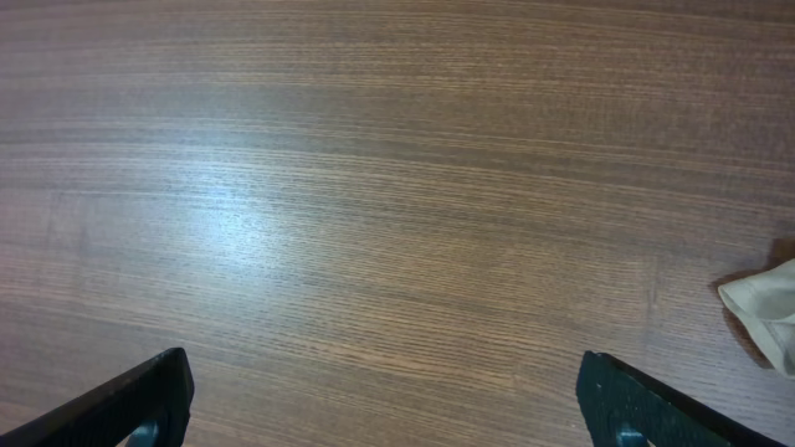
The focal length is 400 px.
Q1. Is the separation between the garment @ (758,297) and the tool tip below 15cm? (Y/N)
A1. N

